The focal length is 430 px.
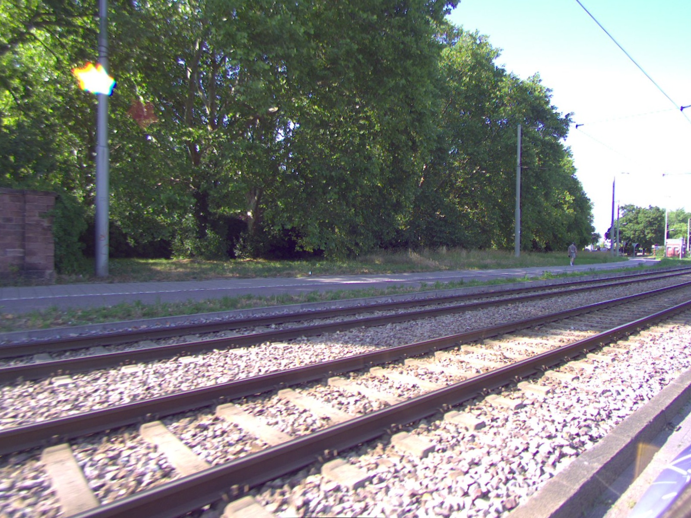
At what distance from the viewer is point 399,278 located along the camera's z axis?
15.6 metres

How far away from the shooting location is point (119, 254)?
24591 mm

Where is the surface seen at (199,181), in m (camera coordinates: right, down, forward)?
(-6.81, -3.49, 19.81)

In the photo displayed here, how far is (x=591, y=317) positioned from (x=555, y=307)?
4.19 feet

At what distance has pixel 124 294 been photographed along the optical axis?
379 inches

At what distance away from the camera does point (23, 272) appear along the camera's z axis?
34.6 feet

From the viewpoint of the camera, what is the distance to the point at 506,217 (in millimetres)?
42401

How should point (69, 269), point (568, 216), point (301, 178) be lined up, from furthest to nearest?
1. point (568, 216)
2. point (301, 178)
3. point (69, 269)

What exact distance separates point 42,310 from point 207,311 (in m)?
2.71

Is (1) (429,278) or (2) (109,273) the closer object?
(2) (109,273)

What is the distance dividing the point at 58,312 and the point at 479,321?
7.49 metres

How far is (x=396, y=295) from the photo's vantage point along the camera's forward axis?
38.3 feet

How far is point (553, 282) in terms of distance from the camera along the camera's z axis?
18.2m

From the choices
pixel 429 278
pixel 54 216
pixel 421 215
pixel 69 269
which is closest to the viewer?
pixel 54 216

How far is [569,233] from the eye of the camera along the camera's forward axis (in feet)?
240

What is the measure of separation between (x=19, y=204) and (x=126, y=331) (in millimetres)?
6340

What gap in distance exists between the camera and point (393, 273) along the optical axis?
18079 millimetres

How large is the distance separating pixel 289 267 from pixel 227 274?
11.3ft

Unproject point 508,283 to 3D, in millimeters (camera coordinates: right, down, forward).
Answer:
(5975, 863, 15883)

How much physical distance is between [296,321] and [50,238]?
744cm

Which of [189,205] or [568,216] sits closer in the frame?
[189,205]

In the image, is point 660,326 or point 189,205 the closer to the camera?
point 660,326

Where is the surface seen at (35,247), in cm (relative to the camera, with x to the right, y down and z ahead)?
(-789, -28, 1072)
